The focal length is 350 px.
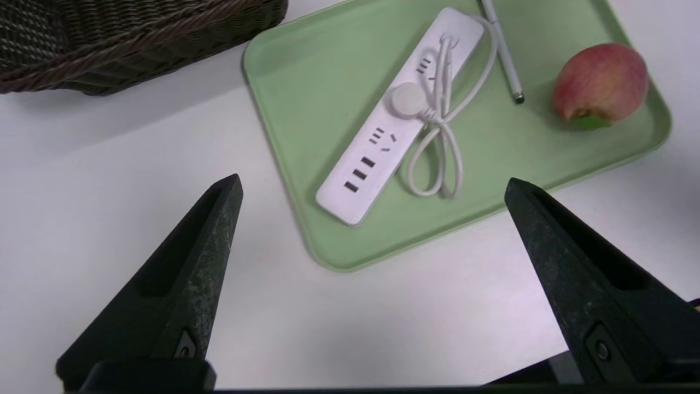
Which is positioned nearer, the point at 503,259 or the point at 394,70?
the point at 503,259

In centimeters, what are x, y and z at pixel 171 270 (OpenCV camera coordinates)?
(-4.1, 1.6, 8.1)

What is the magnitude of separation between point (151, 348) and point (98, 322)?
1.4cm

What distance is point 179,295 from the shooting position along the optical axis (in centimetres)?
7.3

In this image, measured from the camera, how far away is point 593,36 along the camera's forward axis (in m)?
0.37

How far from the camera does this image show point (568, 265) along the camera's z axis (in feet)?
0.29

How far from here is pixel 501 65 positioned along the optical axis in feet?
1.22

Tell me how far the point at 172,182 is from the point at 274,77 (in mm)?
155

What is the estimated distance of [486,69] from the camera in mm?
344

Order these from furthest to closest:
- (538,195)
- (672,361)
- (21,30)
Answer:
(21,30)
(538,195)
(672,361)

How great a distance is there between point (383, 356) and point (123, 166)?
0.33 meters

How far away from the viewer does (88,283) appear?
355mm

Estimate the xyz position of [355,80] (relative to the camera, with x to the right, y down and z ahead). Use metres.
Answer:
(0.006, -0.126, 0.376)

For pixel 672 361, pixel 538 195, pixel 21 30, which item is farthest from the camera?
pixel 21 30

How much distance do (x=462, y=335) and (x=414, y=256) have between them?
8.7cm

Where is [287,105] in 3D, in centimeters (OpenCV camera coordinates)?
(-6.6, -10.0, 37.4)

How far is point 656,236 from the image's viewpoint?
0.34 metres

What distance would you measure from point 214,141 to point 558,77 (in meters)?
0.35

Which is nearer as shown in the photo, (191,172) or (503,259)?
(503,259)

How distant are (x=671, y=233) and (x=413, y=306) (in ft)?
0.85

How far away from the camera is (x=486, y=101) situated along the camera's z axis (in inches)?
14.41

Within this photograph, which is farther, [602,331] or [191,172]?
[191,172]

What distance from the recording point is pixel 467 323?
1.097ft
